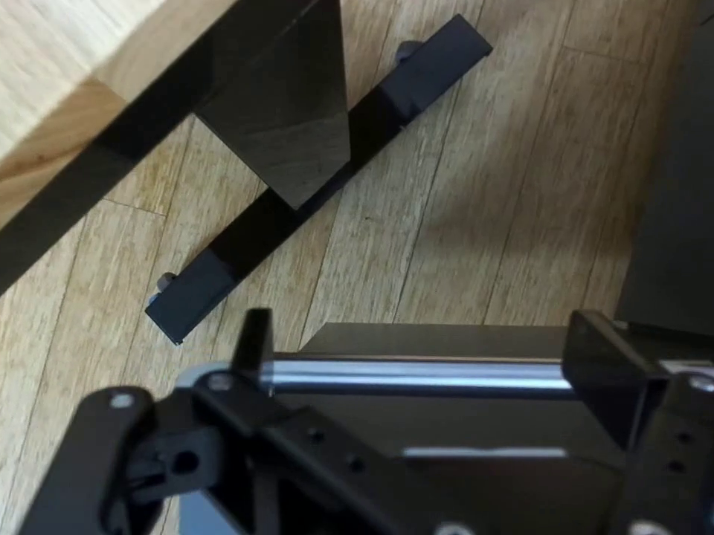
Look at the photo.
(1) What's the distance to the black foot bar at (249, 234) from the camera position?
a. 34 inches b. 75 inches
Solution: a.
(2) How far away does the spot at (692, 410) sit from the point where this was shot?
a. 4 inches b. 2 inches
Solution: a.
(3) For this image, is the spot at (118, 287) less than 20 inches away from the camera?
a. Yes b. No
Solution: b.
